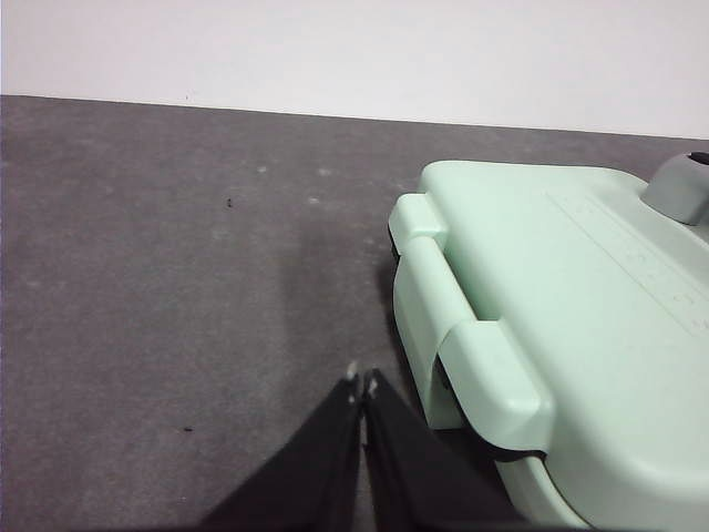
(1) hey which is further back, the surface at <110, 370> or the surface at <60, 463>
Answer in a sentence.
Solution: That's the surface at <110, 370>.
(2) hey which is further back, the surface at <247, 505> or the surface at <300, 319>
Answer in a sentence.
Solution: That's the surface at <300, 319>.
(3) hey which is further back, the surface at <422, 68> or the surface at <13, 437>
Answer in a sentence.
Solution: That's the surface at <422, 68>.
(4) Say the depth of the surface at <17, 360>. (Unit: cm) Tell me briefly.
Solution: 27.3 centimeters.
